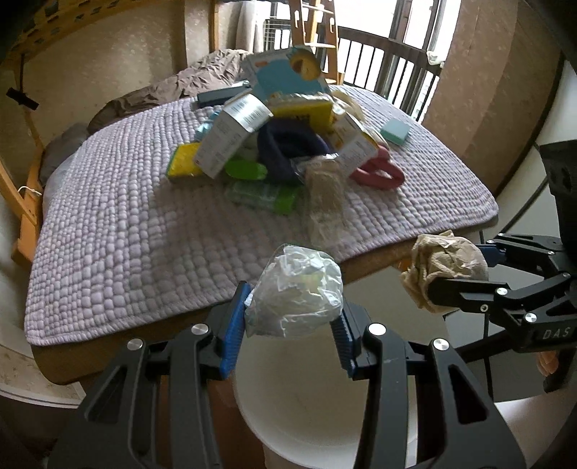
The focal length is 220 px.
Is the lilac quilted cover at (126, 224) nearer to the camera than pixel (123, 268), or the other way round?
Pixel (123, 268)
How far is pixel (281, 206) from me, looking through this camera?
7.6 in
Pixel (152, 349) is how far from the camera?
2.6 in
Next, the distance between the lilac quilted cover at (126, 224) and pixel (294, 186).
6.9 in
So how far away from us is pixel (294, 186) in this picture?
7.9 in
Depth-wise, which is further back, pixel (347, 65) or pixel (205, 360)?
Pixel (347, 65)
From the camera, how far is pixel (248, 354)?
5.5 in
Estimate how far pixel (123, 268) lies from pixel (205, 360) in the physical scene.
5.9 in
